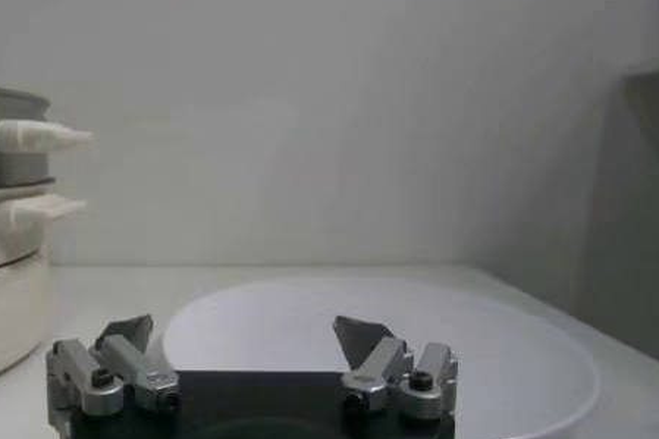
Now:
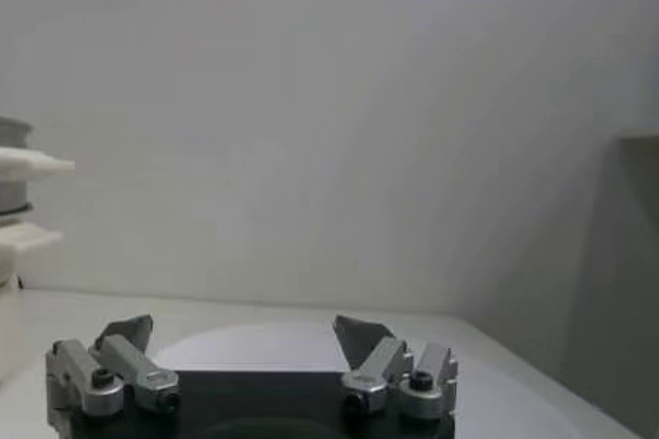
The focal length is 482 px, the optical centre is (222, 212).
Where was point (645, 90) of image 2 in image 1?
[648, 21]
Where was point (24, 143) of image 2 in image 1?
[44, 116]
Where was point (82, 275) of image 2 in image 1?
[103, 248]
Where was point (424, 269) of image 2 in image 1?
[435, 218]
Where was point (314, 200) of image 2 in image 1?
[323, 158]
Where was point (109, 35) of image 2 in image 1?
[109, 11]
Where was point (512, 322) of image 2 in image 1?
[525, 263]
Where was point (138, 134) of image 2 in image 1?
[146, 106]
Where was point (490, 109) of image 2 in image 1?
[492, 54]
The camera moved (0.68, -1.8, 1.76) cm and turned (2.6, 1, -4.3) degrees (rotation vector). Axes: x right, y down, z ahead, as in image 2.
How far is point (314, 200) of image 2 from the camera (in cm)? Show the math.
In image 1: (323, 158)
Lens distortion: small
Without the rotation = (323, 158) rotated by (-2.6, -1, 4.3) degrees = (317, 188)
Disparity in y = 188 - 200 = -12 px
Pixels from centre = 188 - 212 = -24 px
Depth = (focal length * move down - pixels from centre * move ahead) / disparity = (482 * (-1.8) - (-24) * 1.76) / (-12) = (-867.6 - (-42.24)) / (-12) = -825.36 / (-12) = 68.8 cm
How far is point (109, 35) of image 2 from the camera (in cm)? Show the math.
In image 1: (109, 11)
Lens distortion: small
Without the rotation = (109, 11) rotated by (-2.6, -1, 4.3) degrees = (117, 27)
Disparity in x = 117 - 109 = 8 px, too small to triangulate
Depth: about 67.3 cm
